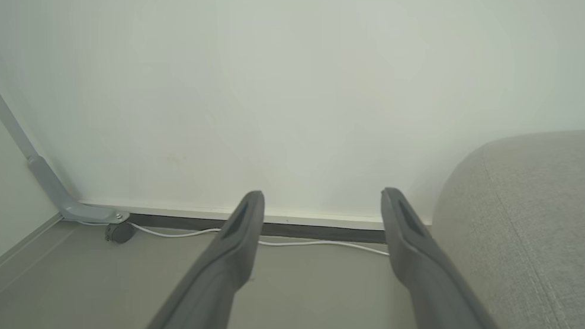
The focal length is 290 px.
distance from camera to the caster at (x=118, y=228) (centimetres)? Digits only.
82.2
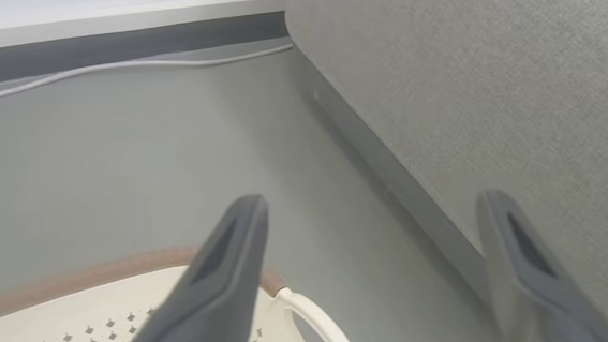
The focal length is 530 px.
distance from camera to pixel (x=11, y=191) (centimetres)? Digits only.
54.2
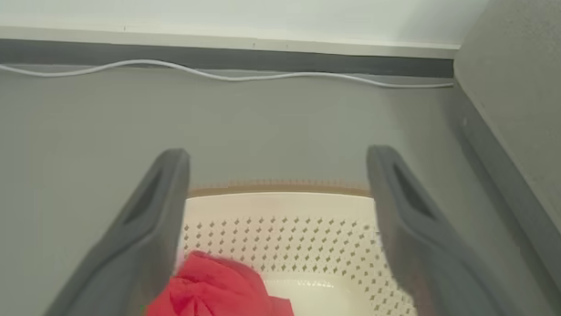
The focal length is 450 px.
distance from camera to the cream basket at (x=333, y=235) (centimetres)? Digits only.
50.8
